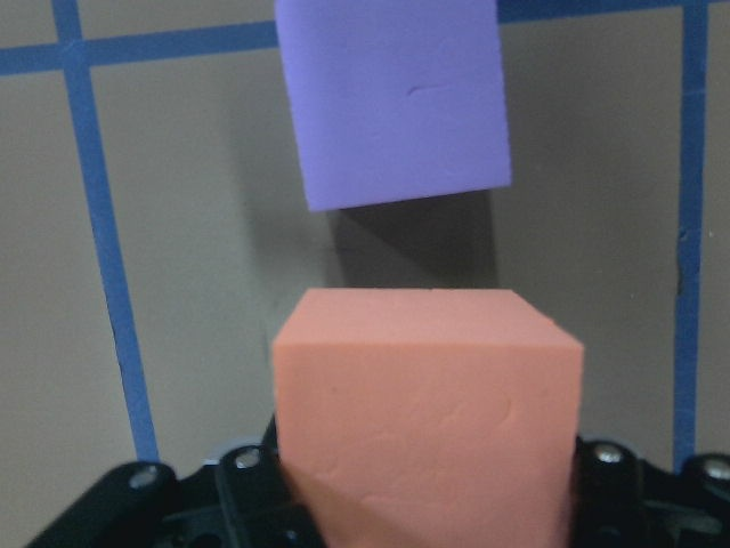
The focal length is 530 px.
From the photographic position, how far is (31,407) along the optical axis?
23.3 cm

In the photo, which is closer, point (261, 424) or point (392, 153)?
point (392, 153)

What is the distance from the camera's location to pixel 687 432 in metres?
0.24

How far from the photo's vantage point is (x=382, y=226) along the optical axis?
0.22 meters

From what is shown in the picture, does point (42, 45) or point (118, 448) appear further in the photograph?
point (118, 448)

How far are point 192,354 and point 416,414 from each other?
152 mm

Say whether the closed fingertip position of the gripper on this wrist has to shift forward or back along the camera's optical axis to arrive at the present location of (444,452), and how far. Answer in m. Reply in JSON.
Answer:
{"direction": "back", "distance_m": 0.053}

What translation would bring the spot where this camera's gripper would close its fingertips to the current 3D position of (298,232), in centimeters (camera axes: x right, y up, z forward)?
(-4.3, 5.5, 6.0)

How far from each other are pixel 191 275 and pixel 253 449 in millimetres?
127

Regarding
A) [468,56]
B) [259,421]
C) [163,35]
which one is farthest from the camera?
[259,421]

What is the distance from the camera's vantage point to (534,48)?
20.6 centimetres

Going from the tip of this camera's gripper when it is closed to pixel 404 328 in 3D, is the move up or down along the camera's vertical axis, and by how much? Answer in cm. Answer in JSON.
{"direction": "up", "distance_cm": 2.7}

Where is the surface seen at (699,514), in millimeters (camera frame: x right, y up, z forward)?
(55, -41, 89)

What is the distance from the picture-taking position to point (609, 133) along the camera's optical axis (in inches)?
8.36

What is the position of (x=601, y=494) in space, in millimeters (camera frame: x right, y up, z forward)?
(43, -42, 100)

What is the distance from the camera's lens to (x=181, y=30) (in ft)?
0.67

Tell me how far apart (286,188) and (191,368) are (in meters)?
0.09

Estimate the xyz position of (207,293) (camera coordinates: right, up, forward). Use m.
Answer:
(-0.070, -0.009, 0.224)

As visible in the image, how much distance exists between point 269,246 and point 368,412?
128 millimetres

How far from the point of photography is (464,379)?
103 mm

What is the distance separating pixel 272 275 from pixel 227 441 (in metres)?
0.08

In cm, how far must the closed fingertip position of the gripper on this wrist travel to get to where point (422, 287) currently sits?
7.3

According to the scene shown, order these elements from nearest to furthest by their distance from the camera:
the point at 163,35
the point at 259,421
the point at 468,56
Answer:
1. the point at 468,56
2. the point at 163,35
3. the point at 259,421

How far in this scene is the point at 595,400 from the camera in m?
0.23

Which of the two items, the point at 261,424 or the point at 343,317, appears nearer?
the point at 343,317

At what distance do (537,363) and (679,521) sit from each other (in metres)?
0.03

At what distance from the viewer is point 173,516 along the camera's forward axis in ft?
0.30
